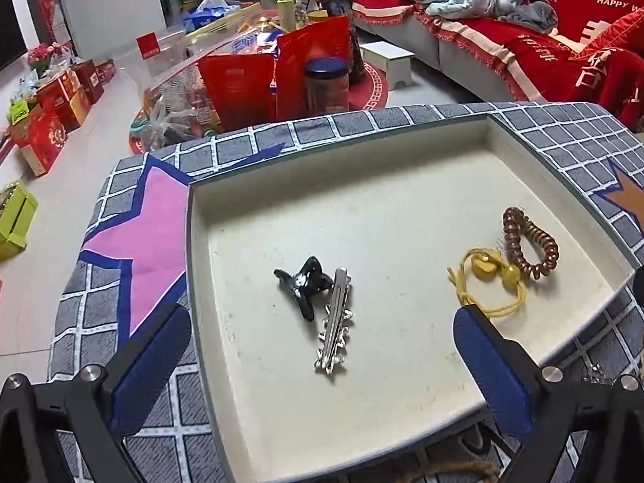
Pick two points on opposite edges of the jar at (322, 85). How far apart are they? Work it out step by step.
Actual span ≈ 9.2 cm
Opposite edges: (304, 87), (349, 83)
Span in the image = sqrt((349 - 304)^2 + (87 - 83)^2) = 45 px
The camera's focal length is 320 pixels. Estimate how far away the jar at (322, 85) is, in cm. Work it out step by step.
Distance = focal length * actual span / span in the image = 320 * 9.2 / 45 = 65.4 cm
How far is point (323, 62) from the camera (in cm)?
61.6
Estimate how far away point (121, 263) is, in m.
0.225
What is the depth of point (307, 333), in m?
0.180
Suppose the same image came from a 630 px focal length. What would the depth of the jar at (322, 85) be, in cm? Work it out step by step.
Distance = focal length * actual span / span in the image = 630 * 9.2 / 45 = 128.8 cm
